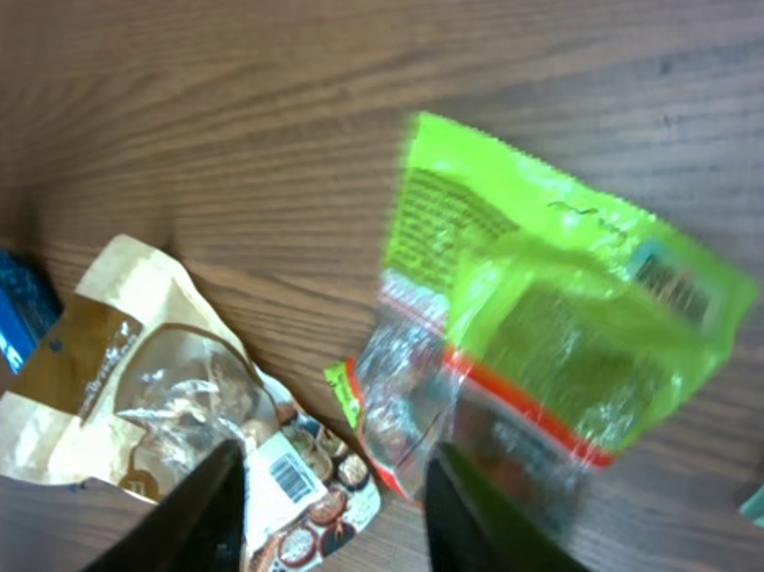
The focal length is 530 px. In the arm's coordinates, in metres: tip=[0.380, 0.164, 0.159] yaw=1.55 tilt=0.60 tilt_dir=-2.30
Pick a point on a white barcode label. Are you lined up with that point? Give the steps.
White barcode label: pixel (284, 487)
Going straight down, the gripper lands at: (505, 334)
Error right in the image ≈ -0.105 m
Error up in the image ≈ -0.085 m
Image right, in the arm's axes = (cos(yaw), sin(yaw)) = (cos(1.55), sin(1.55)) = (0.021, 1.000)
Image up, in the arm's axes = (-sin(yaw), cos(yaw)) = (-1.000, 0.021)
Move = error right · image right + error up · image up = -0.105 · (0.021, 1.000) + (-0.085) · (-1.000, 0.021) = (0.083, -0.107) m
Target = tip + move = (0.380, 0.164) + (0.083, -0.107) = (0.463, 0.057) m
Distance to move = √(0.083² + (-0.107)²) = 0.135 m
Lined up (within 0.02 m)? 0.135 ≥ 0.02, so no
